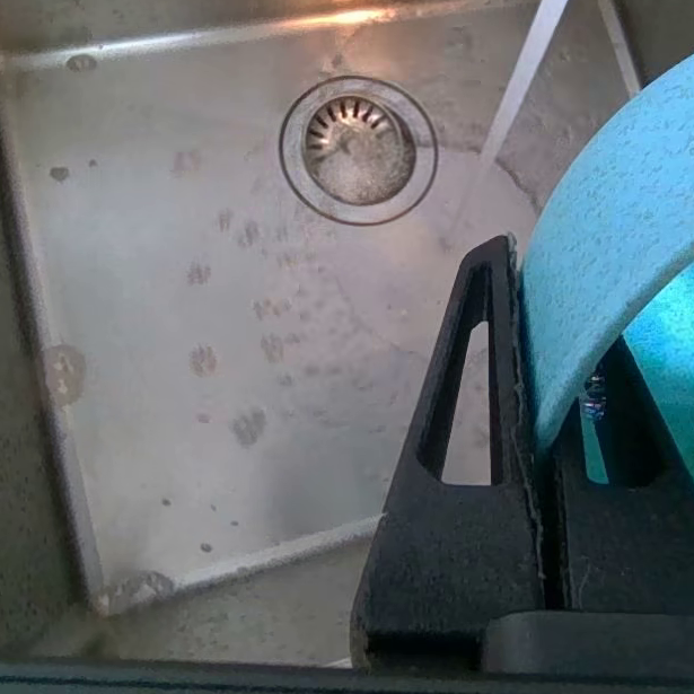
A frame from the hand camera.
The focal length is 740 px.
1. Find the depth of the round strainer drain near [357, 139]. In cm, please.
It's about 53.4 cm away.
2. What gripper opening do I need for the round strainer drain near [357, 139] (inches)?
4.4 in
